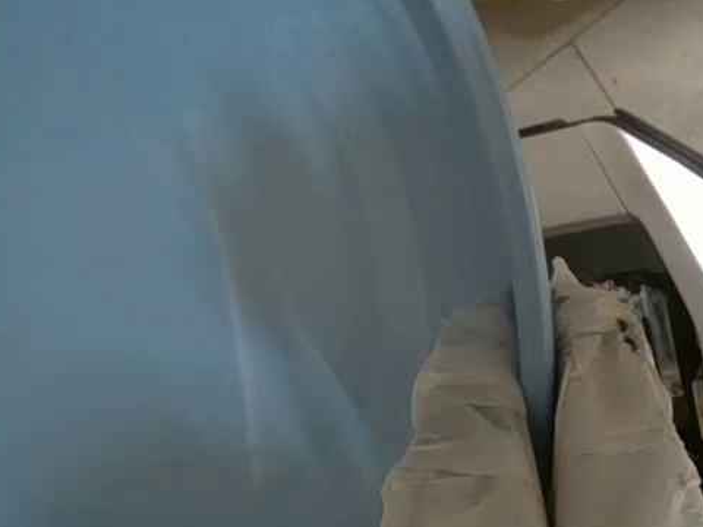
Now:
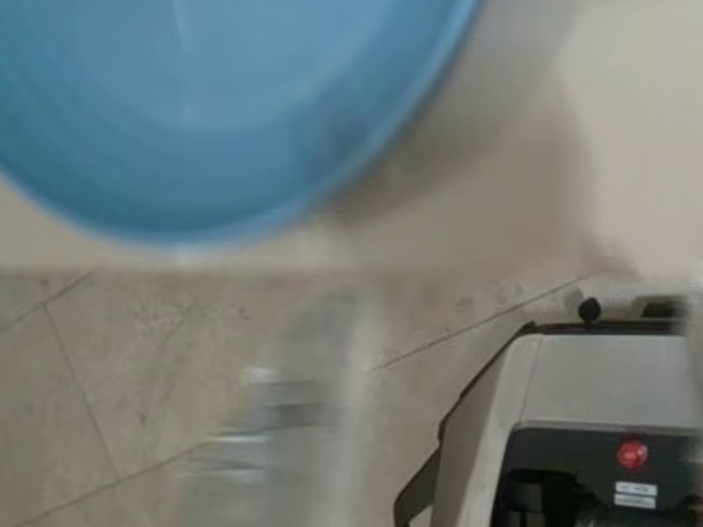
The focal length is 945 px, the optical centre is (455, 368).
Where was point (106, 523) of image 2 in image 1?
hidden
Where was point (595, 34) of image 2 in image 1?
out of view
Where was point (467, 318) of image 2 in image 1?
hidden
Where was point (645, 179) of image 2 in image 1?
out of view
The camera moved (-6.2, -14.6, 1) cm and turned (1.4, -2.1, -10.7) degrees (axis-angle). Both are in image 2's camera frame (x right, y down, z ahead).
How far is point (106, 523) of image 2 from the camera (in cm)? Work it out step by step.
Same point in image 1: hidden, so can't triangulate
Depth ≈ 165.2 cm
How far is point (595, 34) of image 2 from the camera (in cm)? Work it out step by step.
Same point in image 1: out of view, so can't triangulate
Depth ≈ 20.4 cm
